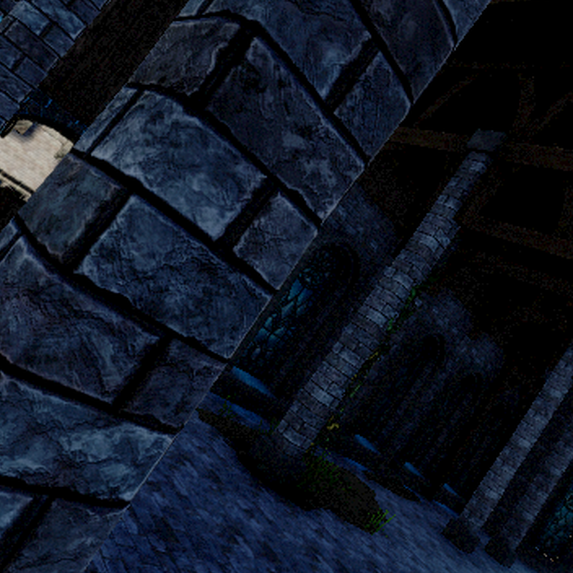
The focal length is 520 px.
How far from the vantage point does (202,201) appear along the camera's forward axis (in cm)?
109

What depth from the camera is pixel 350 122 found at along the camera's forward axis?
1212 mm

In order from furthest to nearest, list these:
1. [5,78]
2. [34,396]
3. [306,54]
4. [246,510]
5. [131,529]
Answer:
[246,510], [5,78], [131,529], [306,54], [34,396]

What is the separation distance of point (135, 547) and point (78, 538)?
3766 mm

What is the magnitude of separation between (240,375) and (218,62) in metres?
11.5

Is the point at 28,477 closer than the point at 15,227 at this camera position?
Yes

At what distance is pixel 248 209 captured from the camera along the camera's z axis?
115 cm

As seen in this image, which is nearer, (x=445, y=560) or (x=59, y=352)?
(x=59, y=352)

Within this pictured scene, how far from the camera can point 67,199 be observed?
110 cm

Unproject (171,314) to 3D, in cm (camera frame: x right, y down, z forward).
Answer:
(-23, 6, 113)

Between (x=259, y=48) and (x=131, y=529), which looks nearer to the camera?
(x=259, y=48)

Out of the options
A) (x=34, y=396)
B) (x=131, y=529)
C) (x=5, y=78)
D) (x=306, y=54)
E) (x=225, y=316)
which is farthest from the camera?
(x=5, y=78)

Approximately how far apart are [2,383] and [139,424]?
28 centimetres

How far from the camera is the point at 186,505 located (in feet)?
19.0

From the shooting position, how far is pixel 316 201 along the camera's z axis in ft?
4.06

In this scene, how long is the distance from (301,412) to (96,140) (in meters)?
7.72

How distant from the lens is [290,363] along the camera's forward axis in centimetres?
1290

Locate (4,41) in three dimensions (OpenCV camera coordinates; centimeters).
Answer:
(-248, -218, 509)

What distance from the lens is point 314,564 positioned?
640cm

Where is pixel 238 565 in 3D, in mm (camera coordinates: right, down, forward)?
(-454, 2790, 5212)

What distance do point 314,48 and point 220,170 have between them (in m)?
0.33

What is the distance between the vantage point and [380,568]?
7721 mm

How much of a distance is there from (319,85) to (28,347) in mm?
780
